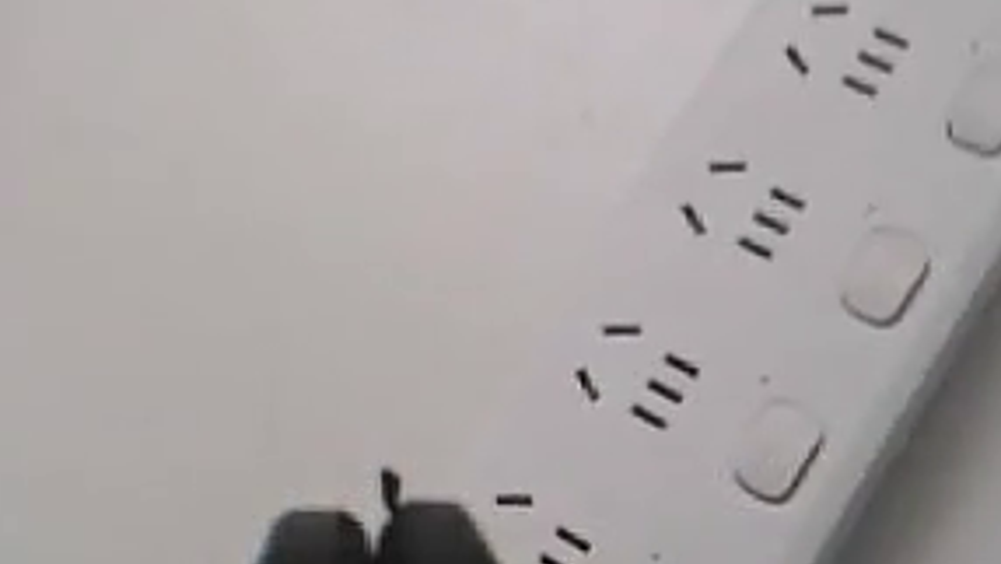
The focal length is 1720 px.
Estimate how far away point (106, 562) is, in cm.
39.7
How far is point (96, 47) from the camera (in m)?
0.451
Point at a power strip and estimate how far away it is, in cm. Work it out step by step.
Pixel: (855, 215)
Opposite edges: (663, 151), (959, 331)
Span in the image = sqrt((959 - 663)**2 + (331 - 151)**2) = 346 px
Physical span ~ 6.8 cm
Distance = focal length * physical span / span in the image = 1720 * 6.8 / 346 = 33.8 cm
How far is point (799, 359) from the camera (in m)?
0.338
